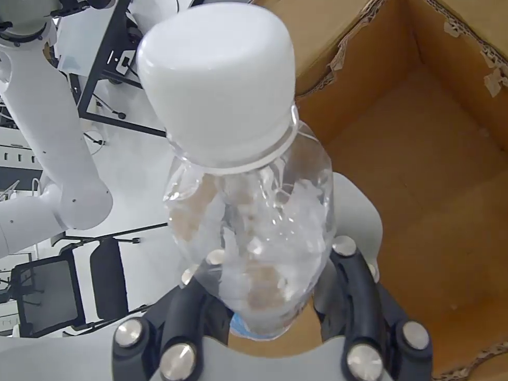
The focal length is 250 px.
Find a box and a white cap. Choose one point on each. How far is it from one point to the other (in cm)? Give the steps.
Box: at (460, 86), depth ≈ 25.2 cm
White cap: at (218, 66), depth ≈ 5.6 cm
Difference in the image plane ≈ 22.0 cm
Depth difference = 25.2 - 5.6 = 19.6 cm
Straight-line distance = √(difference in the image plane² + depth difference²) = √(22.0² + 19.6²) = 29.5 cm
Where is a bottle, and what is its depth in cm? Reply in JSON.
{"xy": [248, 200], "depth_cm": 7.5}
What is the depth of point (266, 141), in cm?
7.1
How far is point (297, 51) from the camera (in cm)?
26.4
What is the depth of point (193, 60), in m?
0.06
